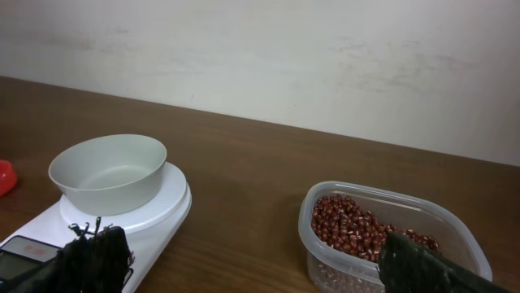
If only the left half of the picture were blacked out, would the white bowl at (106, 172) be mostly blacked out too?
Yes
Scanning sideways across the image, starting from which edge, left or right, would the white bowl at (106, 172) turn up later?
Right
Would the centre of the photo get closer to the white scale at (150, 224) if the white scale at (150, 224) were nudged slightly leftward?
No
